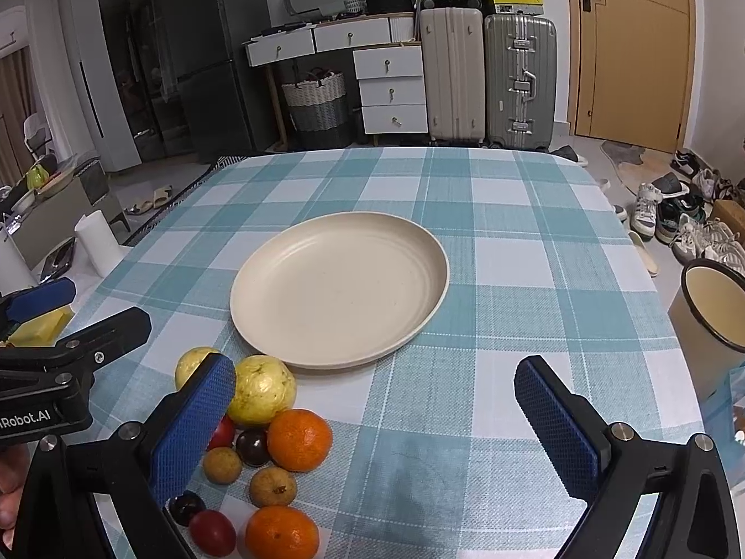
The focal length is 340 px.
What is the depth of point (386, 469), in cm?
18.5
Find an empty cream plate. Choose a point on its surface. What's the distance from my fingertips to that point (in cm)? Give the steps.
Where the fingertips would meet: at (378, 359), depth ~ 12.9 cm
Empty cream plate: at (340, 292), depth ~ 30.9 cm
Ahead = object depth - fingertip depth = 30.9 - 12.9 = 18.0 cm
Right of the fingertips ~ -3.3 cm
Down from the fingertips ~ -1.2 cm
Straight-line distance = sqrt(ahead**2 + right**2 + down**2) = sqrt(18.0**2 + (-3.3)**2 + (-1.2)**2) = 18.3 cm
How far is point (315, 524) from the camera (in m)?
0.147
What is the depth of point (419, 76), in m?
1.465
